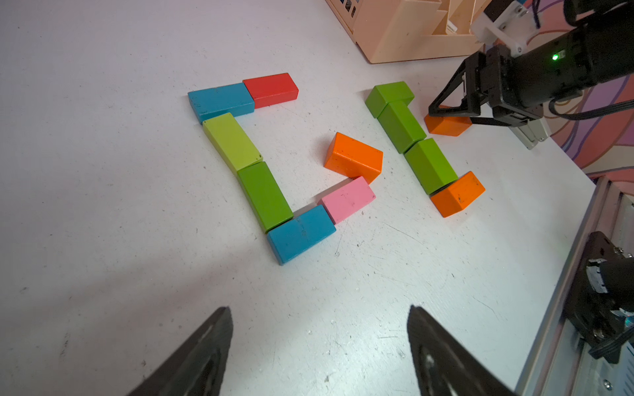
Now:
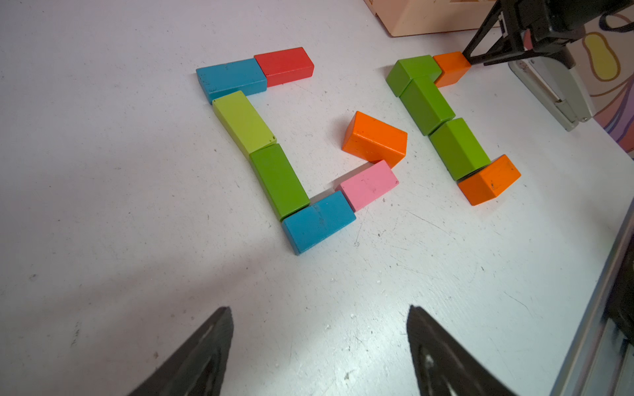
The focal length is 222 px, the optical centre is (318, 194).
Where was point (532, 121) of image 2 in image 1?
[497, 140]
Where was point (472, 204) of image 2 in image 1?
[443, 216]
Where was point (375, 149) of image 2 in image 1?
[354, 167]
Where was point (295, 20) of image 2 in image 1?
[281, 48]
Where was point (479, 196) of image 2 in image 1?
[449, 208]
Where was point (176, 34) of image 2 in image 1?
[169, 59]
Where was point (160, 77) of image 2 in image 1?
[153, 98]
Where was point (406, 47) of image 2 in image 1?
[383, 73]
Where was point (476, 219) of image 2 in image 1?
[447, 230]
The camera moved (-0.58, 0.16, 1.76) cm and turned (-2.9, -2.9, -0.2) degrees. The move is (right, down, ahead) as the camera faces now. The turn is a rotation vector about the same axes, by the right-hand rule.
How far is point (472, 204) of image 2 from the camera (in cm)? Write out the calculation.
Same point in image 1: (443, 216)
Lens distortion: small
With the camera's turn undone = (443, 216) rotated by (2.9, 2.9, 0.2) degrees = (458, 206)
Shift in x = 458 − 472 = -14 px
Pixels from centre = 458 − 318 = 140 px
Depth = (focal length × move right − pixels from centre × move ahead) ÷ shift = (222 × (-0.58) − 140 × 1.76) ÷ (-14) = (-128.76 − 246.4) ÷ (-14) = -375.16 ÷ (-14) = 26.8 cm
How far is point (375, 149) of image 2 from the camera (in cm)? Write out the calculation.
Same point in image 1: (354, 167)
Lens distortion: small
With the camera's turn undone = (354, 167) rotated by (2.9, 2.9, 0.2) degrees = (366, 155)
Shift in x = 366 − 375 = -9 px, too small to triangulate
Depth ≈ 22.4 cm
